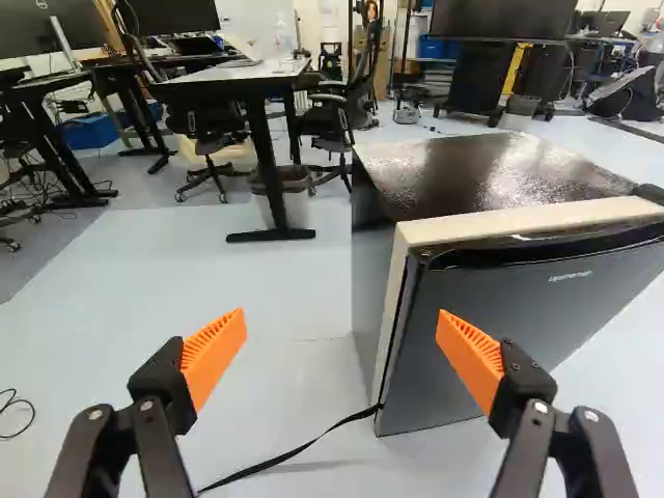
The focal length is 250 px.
the spot at (199, 28) camera depth (cm) ... 165.2
the black strap seen at (301, 448) observed depth (cm) ... 79.0
range the spot at (328, 215) to the black strap seen at (301, 448) (cm) ... 136.5
